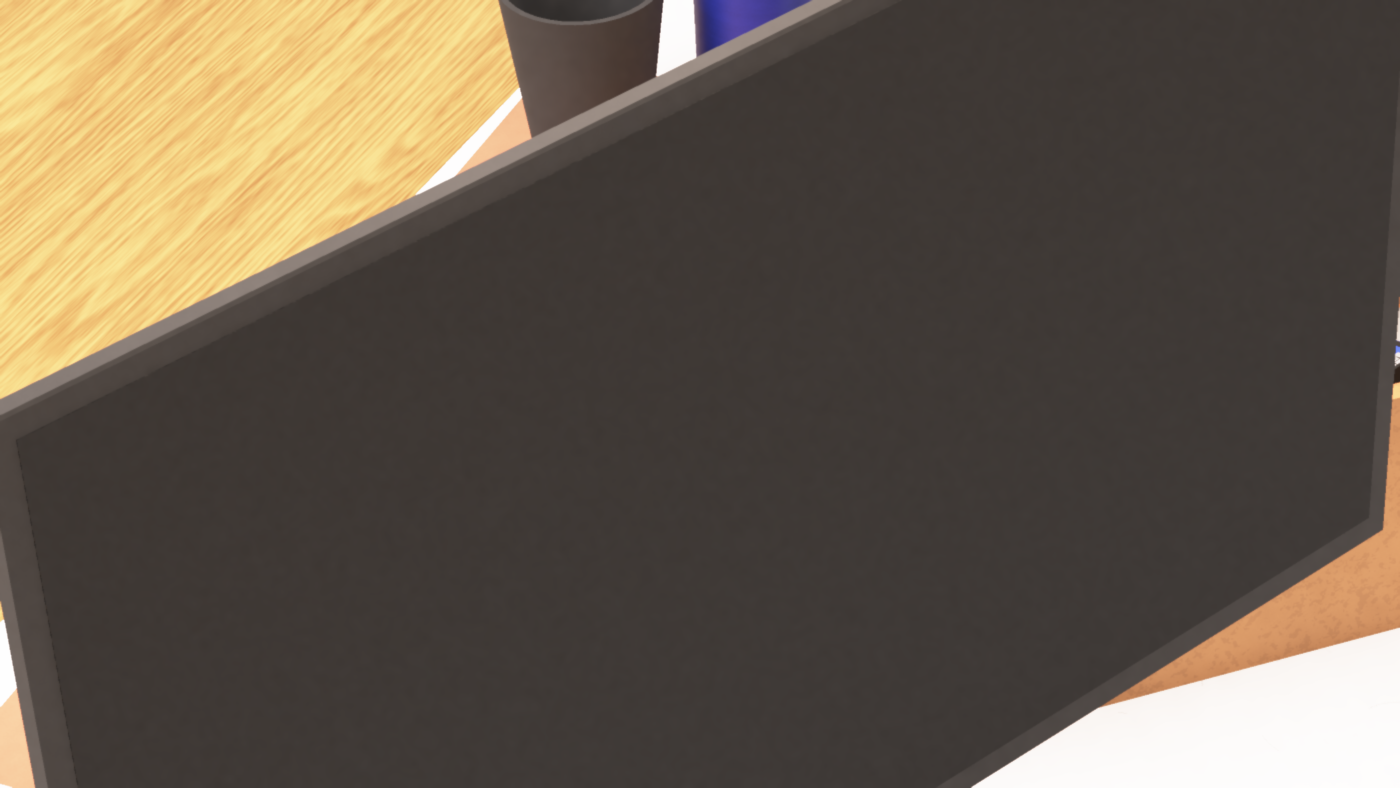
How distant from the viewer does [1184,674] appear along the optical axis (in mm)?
1699

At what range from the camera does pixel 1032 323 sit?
1.381 metres

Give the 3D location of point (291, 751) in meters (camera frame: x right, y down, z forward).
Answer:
(-0.119, 0.104, 1.239)

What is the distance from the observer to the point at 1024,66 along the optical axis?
131.7cm

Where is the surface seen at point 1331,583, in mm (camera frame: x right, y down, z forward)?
(252, 76, 1697)

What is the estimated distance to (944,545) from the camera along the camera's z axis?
1.405m

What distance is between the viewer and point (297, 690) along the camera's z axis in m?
1.228

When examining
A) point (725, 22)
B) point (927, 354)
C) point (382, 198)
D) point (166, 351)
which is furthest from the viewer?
point (382, 198)

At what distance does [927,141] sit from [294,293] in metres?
0.238

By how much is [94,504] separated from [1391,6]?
0.517m

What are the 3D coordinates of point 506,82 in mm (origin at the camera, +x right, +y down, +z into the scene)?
(-147, -237, 3236)

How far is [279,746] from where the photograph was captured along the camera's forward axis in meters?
1.234

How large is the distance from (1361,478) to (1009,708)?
0.176 meters

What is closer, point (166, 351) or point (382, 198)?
point (166, 351)

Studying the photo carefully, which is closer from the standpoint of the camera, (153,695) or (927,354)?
(153,695)

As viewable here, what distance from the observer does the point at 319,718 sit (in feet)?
4.069

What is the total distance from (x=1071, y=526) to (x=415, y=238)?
13.86 inches

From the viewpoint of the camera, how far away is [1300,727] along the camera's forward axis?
5.512ft

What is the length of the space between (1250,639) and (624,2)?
495mm

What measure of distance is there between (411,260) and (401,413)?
50 millimetres

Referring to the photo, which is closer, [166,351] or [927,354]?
[166,351]

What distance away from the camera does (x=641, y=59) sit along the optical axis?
1974mm

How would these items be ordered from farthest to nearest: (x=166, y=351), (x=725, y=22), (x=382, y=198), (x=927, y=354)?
(x=382, y=198)
(x=725, y=22)
(x=927, y=354)
(x=166, y=351)
